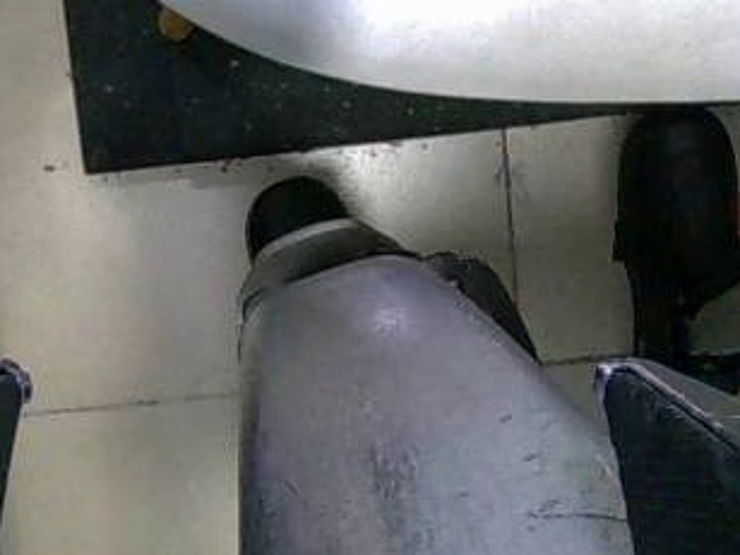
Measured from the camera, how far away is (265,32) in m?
0.20

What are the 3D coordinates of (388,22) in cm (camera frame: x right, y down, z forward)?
(0.3, -5.0, 19.5)

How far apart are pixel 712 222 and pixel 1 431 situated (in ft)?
1.83

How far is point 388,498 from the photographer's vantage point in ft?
0.48

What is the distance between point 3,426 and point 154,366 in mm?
534

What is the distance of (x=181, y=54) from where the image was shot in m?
0.59

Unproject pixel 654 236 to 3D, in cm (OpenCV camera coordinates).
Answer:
(16.8, -2.5, 61.1)

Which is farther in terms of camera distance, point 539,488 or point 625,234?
point 625,234

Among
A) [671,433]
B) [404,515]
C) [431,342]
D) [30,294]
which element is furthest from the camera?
[30,294]

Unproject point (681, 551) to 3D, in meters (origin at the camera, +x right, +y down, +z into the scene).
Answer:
(0.029, 0.026, 0.098)

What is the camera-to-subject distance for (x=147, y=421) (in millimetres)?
626

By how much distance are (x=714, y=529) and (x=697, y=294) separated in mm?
538

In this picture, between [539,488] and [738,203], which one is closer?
[539,488]

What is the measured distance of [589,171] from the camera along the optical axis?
63.6cm

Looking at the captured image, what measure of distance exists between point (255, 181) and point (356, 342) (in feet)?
1.41

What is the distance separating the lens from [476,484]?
14.4 cm

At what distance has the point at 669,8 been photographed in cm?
19.8

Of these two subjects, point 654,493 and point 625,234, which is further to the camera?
point 625,234

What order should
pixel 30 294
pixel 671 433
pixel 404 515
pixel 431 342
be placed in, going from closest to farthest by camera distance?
pixel 671 433 < pixel 404 515 < pixel 431 342 < pixel 30 294

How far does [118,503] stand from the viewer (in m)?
0.63

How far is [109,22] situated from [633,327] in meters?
0.38

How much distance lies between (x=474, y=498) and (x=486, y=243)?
50.0 centimetres

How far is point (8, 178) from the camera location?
0.59 meters
